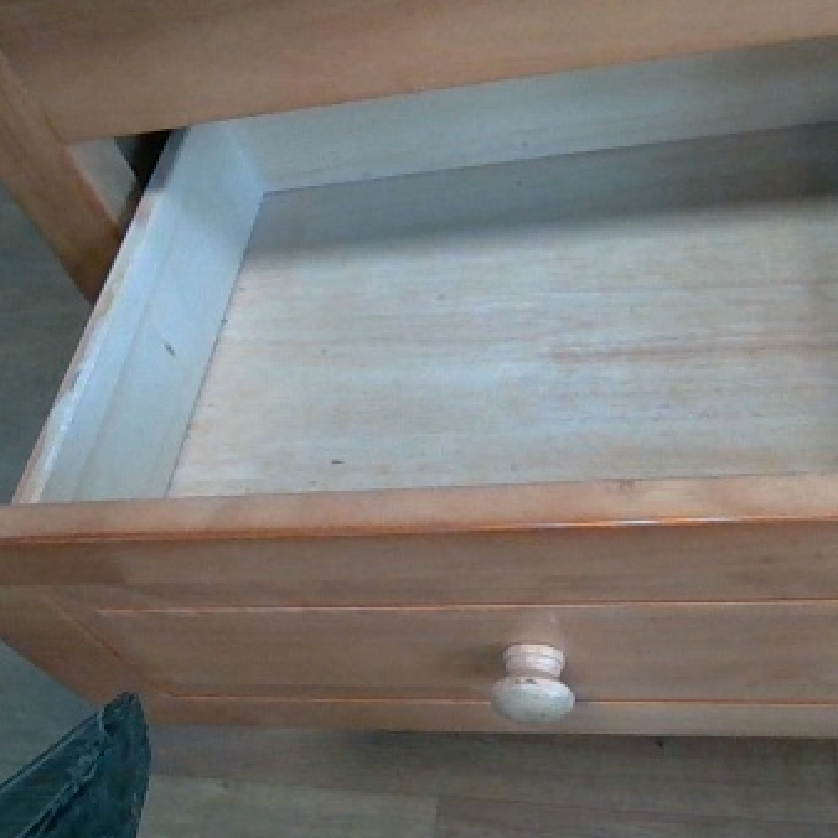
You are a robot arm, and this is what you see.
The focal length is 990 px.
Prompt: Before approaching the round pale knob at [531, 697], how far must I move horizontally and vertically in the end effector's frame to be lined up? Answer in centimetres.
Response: Move 1.4 centimetres to the right and 12.2 centimetres down.

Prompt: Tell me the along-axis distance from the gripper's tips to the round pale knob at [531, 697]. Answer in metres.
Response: 0.141 metres in the pointing direction.

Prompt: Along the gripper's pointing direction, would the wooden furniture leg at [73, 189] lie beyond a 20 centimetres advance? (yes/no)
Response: Yes

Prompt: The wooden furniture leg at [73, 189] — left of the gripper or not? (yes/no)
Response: Yes

